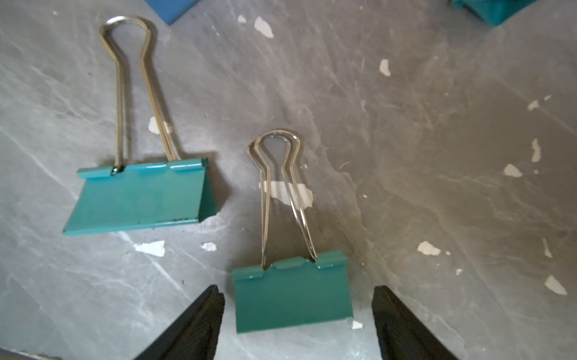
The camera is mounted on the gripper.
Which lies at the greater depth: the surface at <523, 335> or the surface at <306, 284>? surface at <523, 335>
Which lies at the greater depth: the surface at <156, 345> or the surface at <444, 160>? surface at <444, 160>
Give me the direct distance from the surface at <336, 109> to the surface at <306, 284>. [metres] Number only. 0.074
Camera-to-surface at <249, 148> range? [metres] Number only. 0.093
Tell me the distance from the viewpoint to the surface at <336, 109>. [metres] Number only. 0.091
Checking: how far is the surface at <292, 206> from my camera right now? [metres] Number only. 0.098
